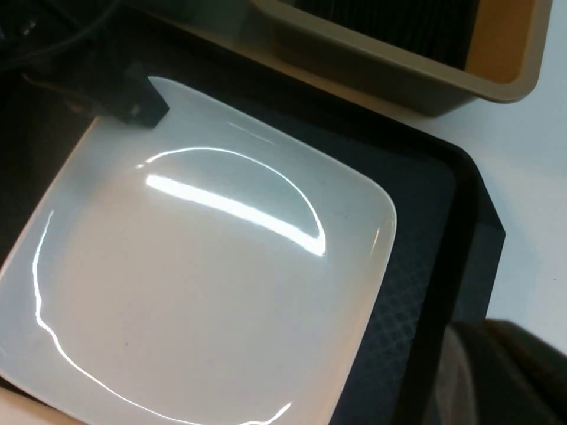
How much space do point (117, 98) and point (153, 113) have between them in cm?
5.5

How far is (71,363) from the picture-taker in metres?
0.36

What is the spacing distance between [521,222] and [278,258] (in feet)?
0.71

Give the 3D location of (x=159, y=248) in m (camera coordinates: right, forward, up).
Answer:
(-0.092, 0.398, -0.027)

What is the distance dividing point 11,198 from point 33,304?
82 mm

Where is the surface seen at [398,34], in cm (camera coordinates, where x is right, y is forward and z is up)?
(10.7, 50.3, 16.6)

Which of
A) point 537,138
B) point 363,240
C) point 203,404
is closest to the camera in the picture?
point 203,404

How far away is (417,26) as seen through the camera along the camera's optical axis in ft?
1.67

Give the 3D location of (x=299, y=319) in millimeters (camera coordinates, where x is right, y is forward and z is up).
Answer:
(12, 398, -80)

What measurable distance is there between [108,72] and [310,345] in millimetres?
232

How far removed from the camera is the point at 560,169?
488 millimetres

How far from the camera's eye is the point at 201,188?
1.375 feet

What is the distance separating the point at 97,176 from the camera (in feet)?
1.34

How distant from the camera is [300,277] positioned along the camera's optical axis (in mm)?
409

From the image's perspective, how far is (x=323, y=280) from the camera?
41.1 cm

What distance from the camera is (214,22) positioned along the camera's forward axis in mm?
475

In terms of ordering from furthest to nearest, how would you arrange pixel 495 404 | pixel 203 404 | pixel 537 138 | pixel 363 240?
pixel 537 138, pixel 363 240, pixel 203 404, pixel 495 404

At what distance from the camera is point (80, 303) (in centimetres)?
37.8

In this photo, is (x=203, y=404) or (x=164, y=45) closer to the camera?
(x=203, y=404)

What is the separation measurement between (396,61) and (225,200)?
0.16 m

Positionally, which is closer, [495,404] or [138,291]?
[495,404]

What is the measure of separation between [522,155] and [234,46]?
276 mm
